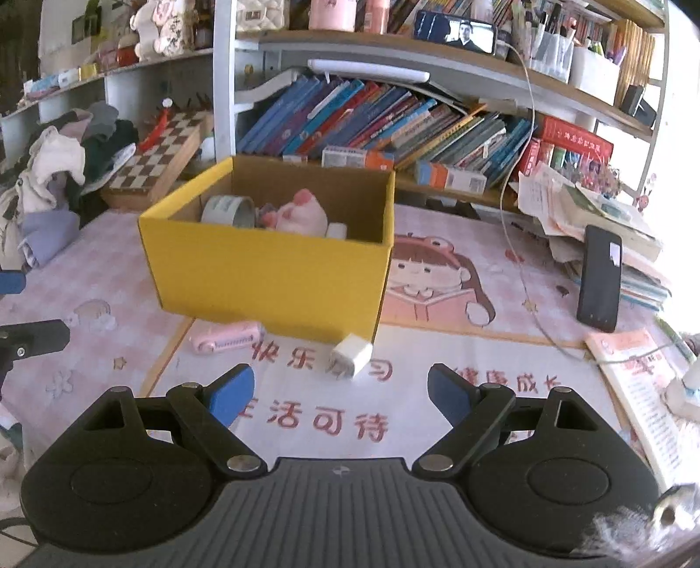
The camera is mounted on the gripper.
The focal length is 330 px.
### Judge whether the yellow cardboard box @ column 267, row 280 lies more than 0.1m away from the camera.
Yes

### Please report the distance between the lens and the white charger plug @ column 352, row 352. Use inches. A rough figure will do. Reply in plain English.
The white charger plug @ column 352, row 352 lies at roughly 11in from the camera.

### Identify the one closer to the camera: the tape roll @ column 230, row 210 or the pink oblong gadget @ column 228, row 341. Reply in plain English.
Comparing how far the tape roll @ column 230, row 210 and the pink oblong gadget @ column 228, row 341 are from the camera, the nearer is the pink oblong gadget.

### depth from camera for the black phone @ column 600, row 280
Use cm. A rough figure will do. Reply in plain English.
Seen from the camera, the black phone @ column 600, row 280 lies at a depth of 37cm.

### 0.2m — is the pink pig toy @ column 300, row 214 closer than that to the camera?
No

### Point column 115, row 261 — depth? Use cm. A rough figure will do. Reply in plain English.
In this image, the depth of point column 115, row 261 is roughly 40cm.

